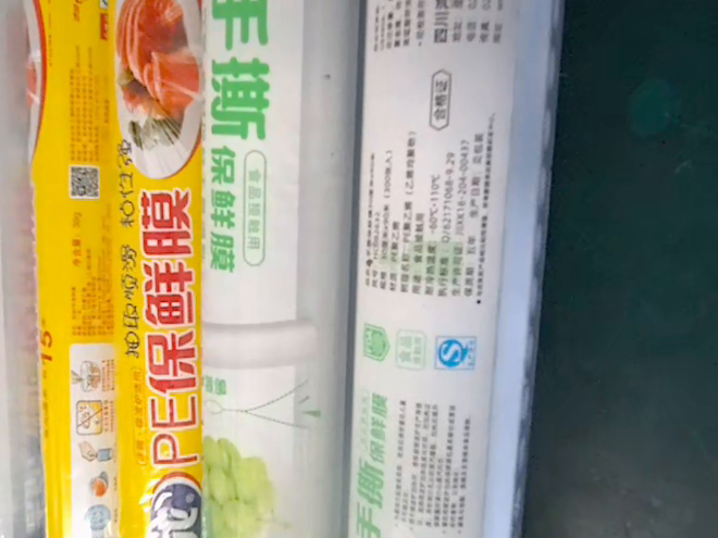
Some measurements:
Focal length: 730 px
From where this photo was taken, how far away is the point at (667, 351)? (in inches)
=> 9
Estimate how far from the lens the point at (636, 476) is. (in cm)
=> 24
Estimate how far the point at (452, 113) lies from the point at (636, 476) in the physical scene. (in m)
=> 0.12
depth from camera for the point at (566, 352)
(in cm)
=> 24
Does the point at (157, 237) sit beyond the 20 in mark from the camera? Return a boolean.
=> false
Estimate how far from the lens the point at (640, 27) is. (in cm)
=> 23
